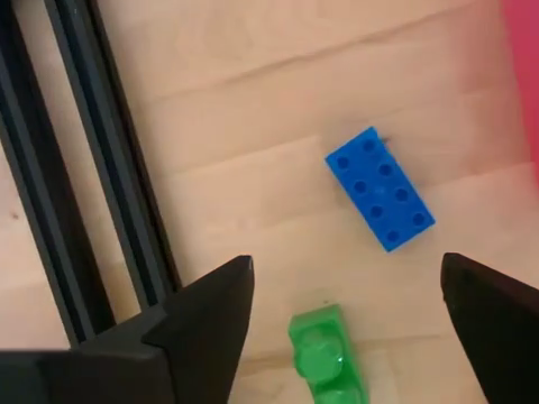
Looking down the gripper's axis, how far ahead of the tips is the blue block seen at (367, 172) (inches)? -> 4
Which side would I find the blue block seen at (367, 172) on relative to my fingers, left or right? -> right
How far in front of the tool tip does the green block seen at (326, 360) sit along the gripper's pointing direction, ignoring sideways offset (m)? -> 0.06
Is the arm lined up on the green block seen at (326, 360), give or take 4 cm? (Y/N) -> N
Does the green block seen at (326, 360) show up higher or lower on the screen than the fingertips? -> lower
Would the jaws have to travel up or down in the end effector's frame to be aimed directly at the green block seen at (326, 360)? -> down
